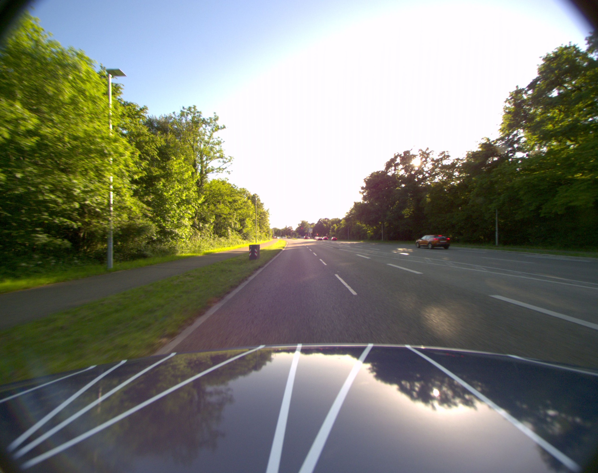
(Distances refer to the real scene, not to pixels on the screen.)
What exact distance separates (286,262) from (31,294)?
1024 cm

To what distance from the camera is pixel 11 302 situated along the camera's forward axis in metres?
5.37

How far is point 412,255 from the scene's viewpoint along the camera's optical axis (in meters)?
16.5

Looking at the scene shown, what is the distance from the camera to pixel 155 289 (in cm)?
679

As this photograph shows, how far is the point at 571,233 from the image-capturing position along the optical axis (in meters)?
17.2

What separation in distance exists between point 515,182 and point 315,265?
19.6 m

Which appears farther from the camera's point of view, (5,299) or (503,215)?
(503,215)

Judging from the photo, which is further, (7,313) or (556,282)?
(556,282)

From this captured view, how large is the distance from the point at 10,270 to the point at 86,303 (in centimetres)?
411

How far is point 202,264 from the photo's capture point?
42.6ft

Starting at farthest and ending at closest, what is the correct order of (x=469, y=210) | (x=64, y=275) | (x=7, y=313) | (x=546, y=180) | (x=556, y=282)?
1. (x=469, y=210)
2. (x=546, y=180)
3. (x=64, y=275)
4. (x=556, y=282)
5. (x=7, y=313)

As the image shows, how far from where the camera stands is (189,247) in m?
17.3

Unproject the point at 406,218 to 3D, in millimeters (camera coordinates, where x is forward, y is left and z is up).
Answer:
(44176, -22457, 4279)

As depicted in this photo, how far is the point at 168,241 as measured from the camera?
48.1ft

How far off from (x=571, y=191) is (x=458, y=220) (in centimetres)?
1529

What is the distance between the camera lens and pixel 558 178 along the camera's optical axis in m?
15.5

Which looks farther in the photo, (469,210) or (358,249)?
(469,210)

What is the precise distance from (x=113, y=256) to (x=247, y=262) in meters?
6.59

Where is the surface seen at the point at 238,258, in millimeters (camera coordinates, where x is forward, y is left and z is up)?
(16394, 4815, -1493)

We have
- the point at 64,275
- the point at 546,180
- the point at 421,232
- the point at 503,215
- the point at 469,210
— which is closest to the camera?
the point at 64,275

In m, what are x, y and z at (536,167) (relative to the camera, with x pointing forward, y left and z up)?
(16.48, -18.59, 5.62)

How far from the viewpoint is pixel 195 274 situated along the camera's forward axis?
9462 millimetres

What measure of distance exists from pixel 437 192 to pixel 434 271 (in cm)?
3108
